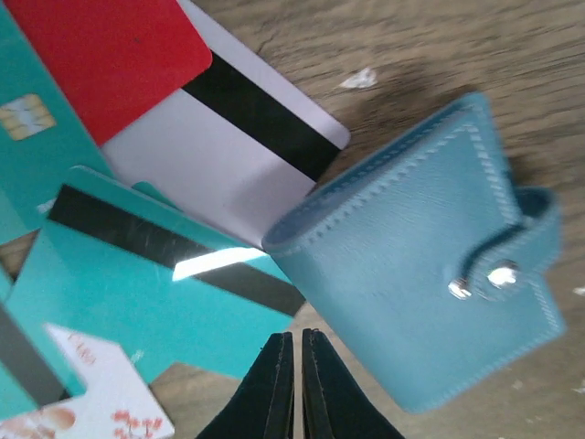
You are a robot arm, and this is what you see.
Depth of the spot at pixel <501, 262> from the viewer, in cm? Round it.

It's 11 centimeters away.

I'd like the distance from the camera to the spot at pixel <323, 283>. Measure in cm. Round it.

Depth: 11 centimeters.

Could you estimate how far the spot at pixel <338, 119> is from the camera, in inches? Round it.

About 4 inches from the camera.

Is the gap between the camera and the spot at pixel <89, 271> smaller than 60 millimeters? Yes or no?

No

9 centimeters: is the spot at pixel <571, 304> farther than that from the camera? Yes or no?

Yes

